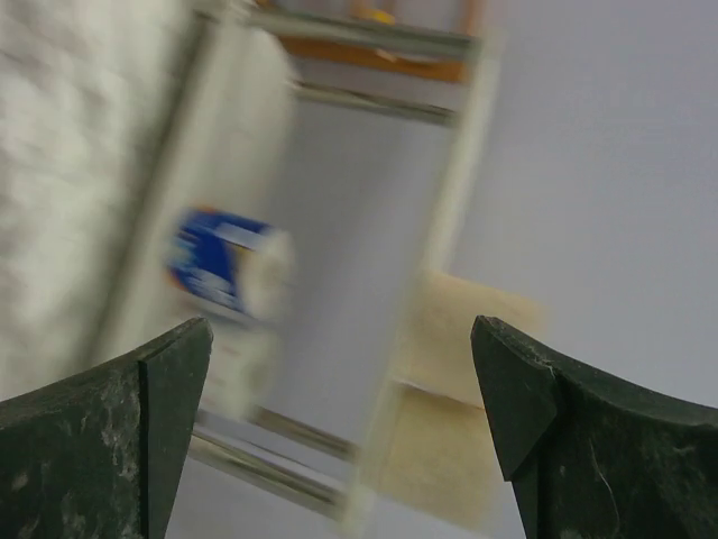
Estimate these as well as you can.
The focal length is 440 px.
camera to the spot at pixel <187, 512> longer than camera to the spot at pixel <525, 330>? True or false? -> True.
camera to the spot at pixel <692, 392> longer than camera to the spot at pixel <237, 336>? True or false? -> True.
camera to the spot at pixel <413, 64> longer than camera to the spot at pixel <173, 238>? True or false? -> True.
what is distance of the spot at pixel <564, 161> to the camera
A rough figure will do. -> 25 inches.
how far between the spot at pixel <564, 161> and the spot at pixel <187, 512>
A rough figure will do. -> 28 inches.
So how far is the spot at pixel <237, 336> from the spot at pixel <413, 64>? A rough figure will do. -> 19 inches.
